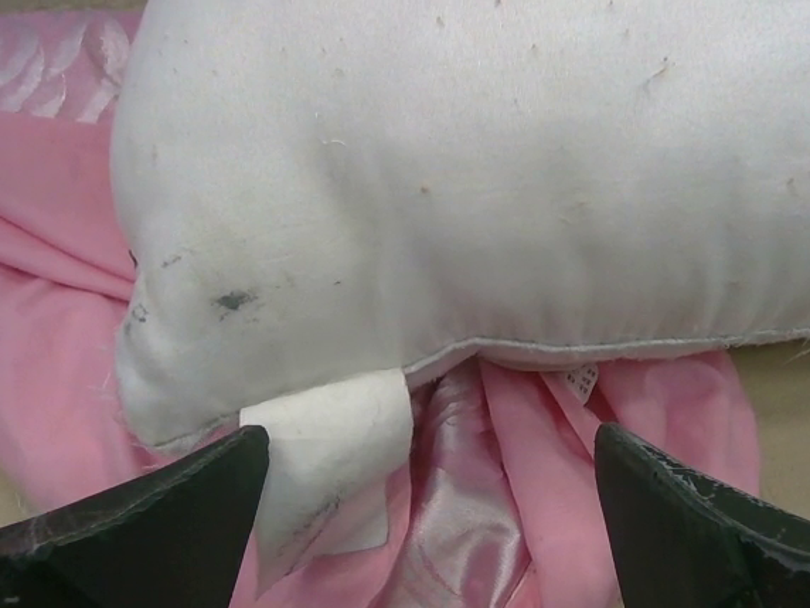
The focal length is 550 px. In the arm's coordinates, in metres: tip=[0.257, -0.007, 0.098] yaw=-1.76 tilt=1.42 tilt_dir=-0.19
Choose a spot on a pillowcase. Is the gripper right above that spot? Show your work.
Pillowcase: at (482, 525)
Spot straight below the gripper: (435, 492)
Error right in the image: about 0.015 m
Error up in the image: about -0.010 m
Image right, in the arm's axes = (cos(yaw), sin(yaw)) = (cos(-1.76), sin(-1.76)) = (-0.188, -0.982)
Image up, in the arm's axes = (-sin(yaw), cos(yaw)) = (0.982, -0.188)
Move = error right * image right + error up * image up = 0.015 * (-0.188, -0.982) + (-0.010) * (0.982, -0.188) = (-0.013, -0.013) m
Target = tip + move = (0.257, -0.007) + (-0.013, -0.013) = (0.244, -0.020) m
Distance to move = sqrt((-0.013)^2 + (-0.013)^2) = 0.018 m
Lined up (within 0.02 m)? 0.018 < 0.02, so yes
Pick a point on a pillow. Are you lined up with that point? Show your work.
Pillow: at (538, 184)
Spot straight below the gripper: (435, 492)
Error right in the image: about 0.027 m
Error up in the image: about 0.042 m
Image right, in the arm's axes = (cos(yaw), sin(yaw)) = (cos(-1.76), sin(-1.76)) = (-0.188, -0.982)
Image up, in the arm's axes = (-sin(yaw), cos(yaw)) = (0.982, -0.188)
Move = error right * image right + error up * image up = 0.027 * (-0.188, -0.982) + 0.042 * (0.982, -0.188) = (0.036, -0.034) m
Target = tip + move = (0.257, -0.007) + (0.036, -0.034) = (0.293, -0.041) m
Distance to move = sqrt(0.036^2 + (-0.034)^2) = 0.050 m
Lined up (within 0.02 m)? 0.050 >= 0.02, so no
